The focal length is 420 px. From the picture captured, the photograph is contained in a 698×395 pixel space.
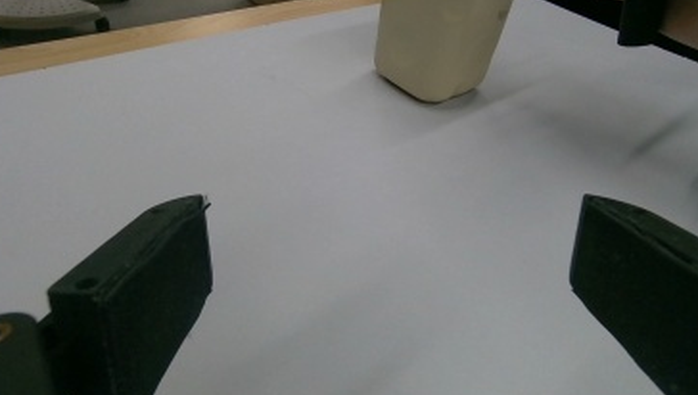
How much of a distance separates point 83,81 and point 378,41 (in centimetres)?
23.6

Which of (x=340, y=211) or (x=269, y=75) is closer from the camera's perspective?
(x=340, y=211)

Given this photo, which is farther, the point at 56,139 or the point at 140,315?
the point at 56,139

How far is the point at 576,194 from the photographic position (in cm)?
28.2

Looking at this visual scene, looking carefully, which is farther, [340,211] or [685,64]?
[685,64]

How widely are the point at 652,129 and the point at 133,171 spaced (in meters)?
0.410

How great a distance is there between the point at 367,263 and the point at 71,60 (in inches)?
13.57

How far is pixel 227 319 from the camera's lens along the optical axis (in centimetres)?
19.3

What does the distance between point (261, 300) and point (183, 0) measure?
209.1cm

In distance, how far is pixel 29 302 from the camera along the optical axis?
0.619ft

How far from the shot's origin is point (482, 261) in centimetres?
23.3

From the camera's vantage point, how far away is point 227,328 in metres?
0.190

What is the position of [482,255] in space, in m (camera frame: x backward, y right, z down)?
(-0.236, 0.075, 0.033)

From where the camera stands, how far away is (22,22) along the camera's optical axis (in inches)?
55.91

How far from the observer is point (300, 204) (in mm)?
251

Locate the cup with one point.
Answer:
[443,23]

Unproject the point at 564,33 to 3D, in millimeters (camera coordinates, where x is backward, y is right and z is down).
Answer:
(-499, 262, -199)

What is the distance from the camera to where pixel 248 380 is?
17.5 centimetres
